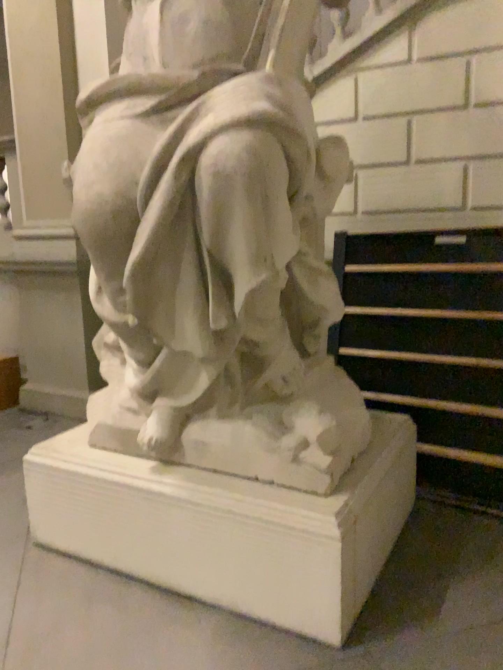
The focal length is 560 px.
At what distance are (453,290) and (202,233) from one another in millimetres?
1825

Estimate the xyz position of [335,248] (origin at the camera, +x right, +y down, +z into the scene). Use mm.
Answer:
(522, -486, 3430)

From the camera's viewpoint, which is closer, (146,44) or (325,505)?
(325,505)

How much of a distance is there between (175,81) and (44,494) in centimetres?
195

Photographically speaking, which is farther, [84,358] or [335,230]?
[84,358]

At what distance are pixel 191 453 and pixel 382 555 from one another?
3.19 feet

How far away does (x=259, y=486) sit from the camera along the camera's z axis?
2.19 meters

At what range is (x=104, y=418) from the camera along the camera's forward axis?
103 inches

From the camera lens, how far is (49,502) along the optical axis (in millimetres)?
2648

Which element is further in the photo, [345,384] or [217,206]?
[345,384]

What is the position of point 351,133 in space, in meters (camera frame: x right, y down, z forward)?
(0.66, -1.28, 3.67)

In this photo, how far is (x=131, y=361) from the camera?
2.35 m

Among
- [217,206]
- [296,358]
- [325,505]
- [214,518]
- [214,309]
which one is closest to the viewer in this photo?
[217,206]

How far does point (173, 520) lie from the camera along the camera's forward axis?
2.28 metres

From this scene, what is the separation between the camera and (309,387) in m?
2.28

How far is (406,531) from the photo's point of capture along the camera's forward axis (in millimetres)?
2764

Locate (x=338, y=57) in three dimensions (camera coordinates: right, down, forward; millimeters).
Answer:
(563, -1738, 3588)

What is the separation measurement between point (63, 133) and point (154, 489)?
10.3ft

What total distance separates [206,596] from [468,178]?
274 cm

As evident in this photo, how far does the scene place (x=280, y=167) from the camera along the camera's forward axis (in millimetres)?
1892

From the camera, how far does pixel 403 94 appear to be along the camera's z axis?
3484 millimetres

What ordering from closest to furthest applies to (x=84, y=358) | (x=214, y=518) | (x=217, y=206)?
(x=217, y=206)
(x=214, y=518)
(x=84, y=358)

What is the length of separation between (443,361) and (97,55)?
3.29 m
